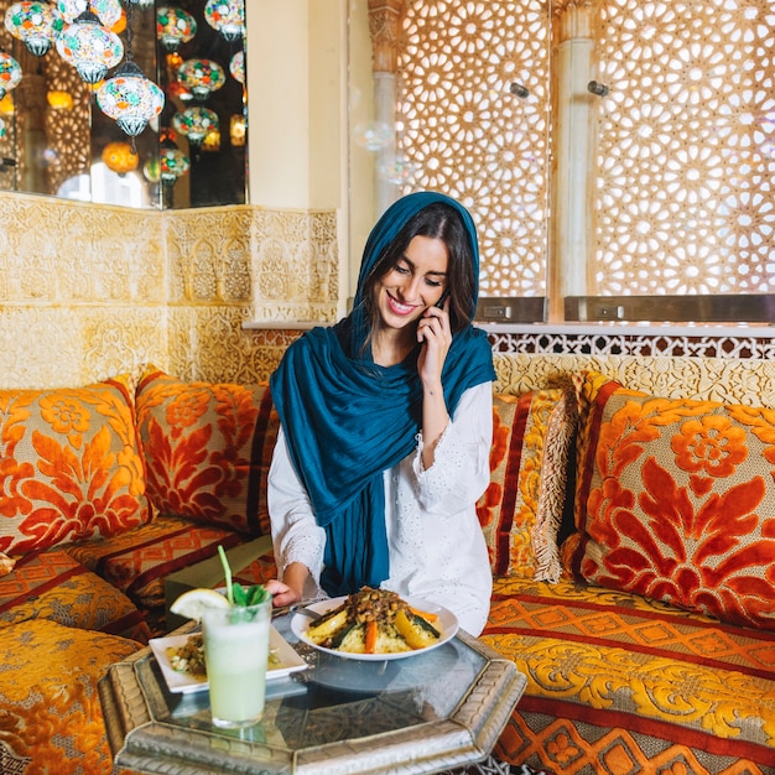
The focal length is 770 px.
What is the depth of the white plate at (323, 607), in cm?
120.2
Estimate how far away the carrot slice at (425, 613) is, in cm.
120.4
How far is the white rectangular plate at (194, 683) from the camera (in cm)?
107.2
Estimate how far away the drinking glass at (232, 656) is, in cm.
93.6
